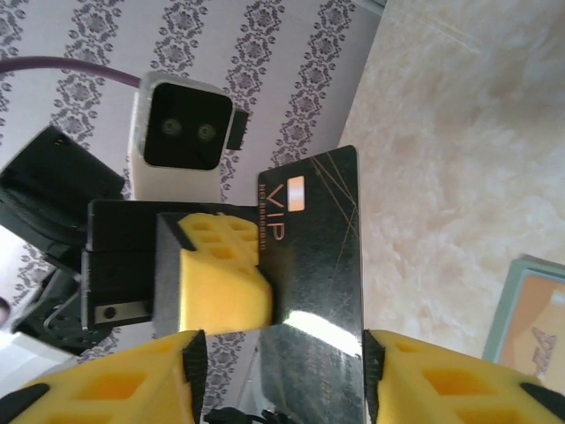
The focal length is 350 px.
Input: the camera and the holder at pixel x=505, y=305 less than 400 mm apart?
(1) No
(2) Yes
Output: (2) Yes
Input: Let me know the depth of the point at x=528, y=51.
(1) 316 mm
(2) 77 mm
(3) 156 mm
(4) 638 mm
Output: (1) 316 mm
Input: Determine whether the point at x=88, y=380 is positioned farther from the camera than the black VIP card at pixel x=313, y=256.
(1) No
(2) Yes
Output: (1) No
Input: camera distance: the point at x=220, y=287 less than the point at x=546, y=244?
(1) Yes
(2) No
Output: (1) Yes
Input: depth from camera for the point at x=233, y=313
(1) 85 mm
(2) 122 mm
(3) 60 mm
(4) 175 mm
Output: (2) 122 mm
Input: If you measured straight from the holder at pixel x=505, y=305 to the point at x=546, y=244 with a ruler, what would you get?
(1) 55 mm
(2) 39 mm
(3) 28 mm
Output: (1) 55 mm
Input: Is the point at x=356, y=186 at a shallower depth than the point at x=190, y=121?
(1) No
(2) Yes
Output: (2) Yes
Input: Determine the distance from the point at x=356, y=186 to the black VIP card at pixel x=313, y=256.
(1) 49 mm
(2) 88 mm
(3) 27 mm
Output: (3) 27 mm
